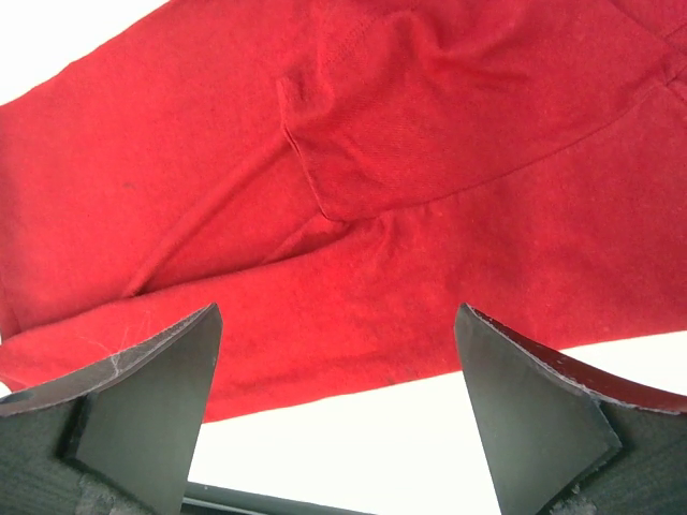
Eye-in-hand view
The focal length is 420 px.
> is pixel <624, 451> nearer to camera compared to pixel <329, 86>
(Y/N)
Y
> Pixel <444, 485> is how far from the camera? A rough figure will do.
about 29 cm
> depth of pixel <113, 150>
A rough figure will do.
about 35 cm
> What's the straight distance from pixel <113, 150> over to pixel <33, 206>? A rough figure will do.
about 11 cm
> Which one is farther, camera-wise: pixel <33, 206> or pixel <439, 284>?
pixel <33, 206>
